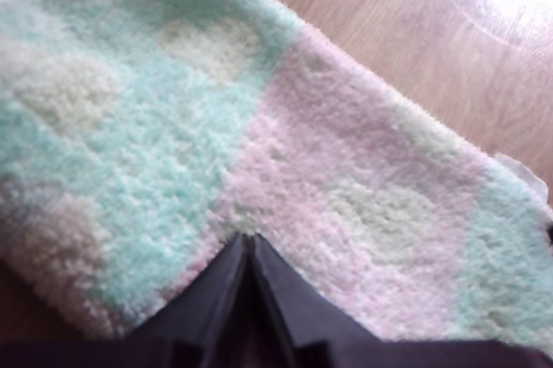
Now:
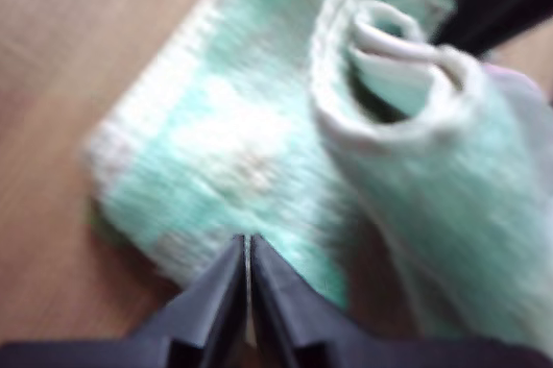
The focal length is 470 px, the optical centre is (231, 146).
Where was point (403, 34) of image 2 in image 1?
moved
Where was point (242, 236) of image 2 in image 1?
moved
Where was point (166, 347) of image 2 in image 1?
on the gripper
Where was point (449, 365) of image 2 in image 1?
on the gripper
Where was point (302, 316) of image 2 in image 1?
on the gripper
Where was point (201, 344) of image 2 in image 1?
on the gripper
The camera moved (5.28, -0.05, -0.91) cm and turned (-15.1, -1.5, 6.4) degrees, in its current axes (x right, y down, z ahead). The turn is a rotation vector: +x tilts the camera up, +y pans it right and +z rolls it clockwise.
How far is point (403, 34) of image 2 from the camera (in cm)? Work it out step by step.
Match in image 1: it moved, so can't triangulate
Depth by eye ≈ 12.6 cm
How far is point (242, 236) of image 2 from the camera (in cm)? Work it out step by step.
Match in image 1: it moved, so can't triangulate
Depth by eye ≈ 12.9 cm
